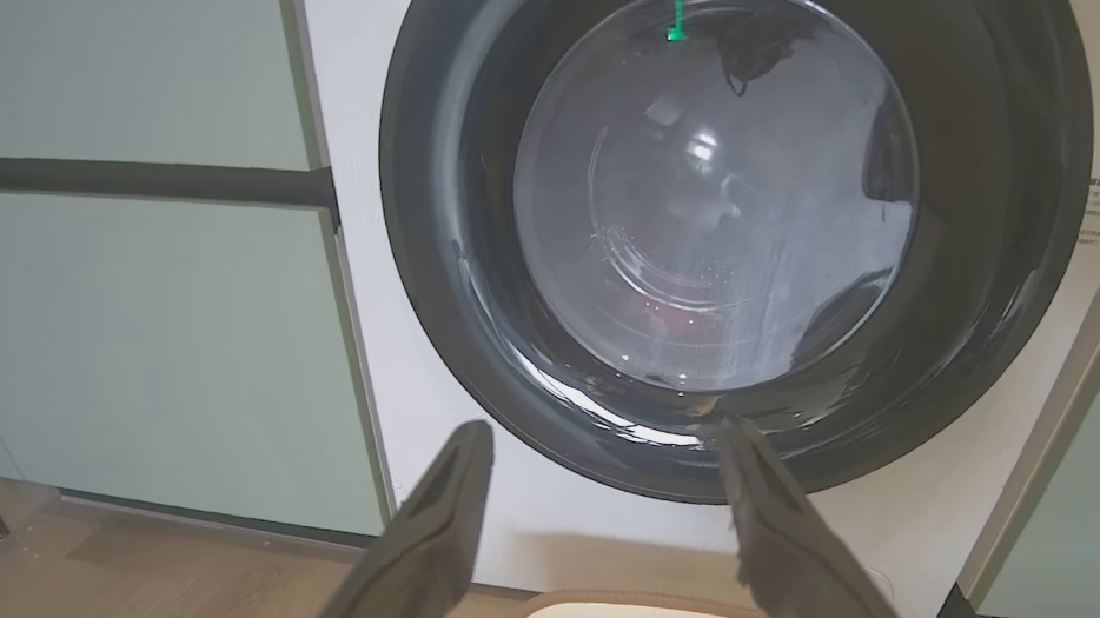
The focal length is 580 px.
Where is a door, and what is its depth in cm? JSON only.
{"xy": [740, 197], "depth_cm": 43.8}
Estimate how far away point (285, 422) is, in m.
0.607
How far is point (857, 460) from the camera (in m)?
0.463
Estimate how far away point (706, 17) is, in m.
0.377
